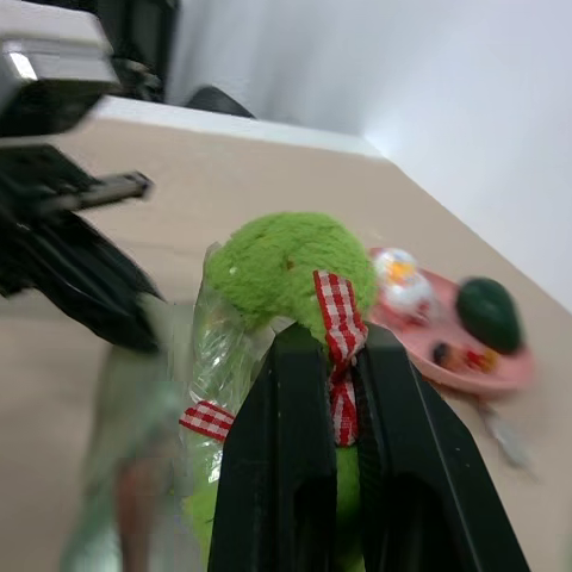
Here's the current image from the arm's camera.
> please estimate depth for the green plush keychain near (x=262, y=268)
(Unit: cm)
roughly 10.6 cm
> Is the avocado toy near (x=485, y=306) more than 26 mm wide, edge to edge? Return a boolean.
true
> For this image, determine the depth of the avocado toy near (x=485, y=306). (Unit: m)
roughly 0.462 m
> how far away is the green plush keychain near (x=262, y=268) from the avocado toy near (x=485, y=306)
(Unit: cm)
roughly 41.3 cm
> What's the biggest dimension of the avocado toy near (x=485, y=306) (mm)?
roughly 84 mm
